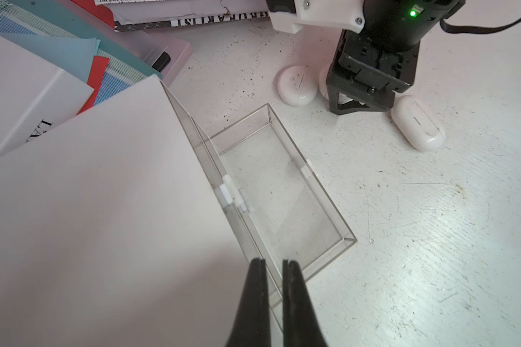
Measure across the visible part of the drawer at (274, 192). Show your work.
Real size ≈ 17.8 cm
Edge pixels: (233, 124), (321, 269)
Apparent size = √((321 − 233)² + (269 − 124)²) = 170 px
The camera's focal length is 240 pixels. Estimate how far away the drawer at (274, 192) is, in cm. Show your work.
Distance from the camera = focal length × real size ÷ apparent size = 240 × 17.8 ÷ 170 = 25.1 cm
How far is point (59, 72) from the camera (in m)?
0.227
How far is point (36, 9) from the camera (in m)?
0.299
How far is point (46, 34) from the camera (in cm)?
28.9
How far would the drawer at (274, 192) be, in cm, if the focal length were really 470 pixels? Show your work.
Distance from the camera = focal length × real size ÷ apparent size = 470 × 17.8 ÷ 170 = 49.2 cm
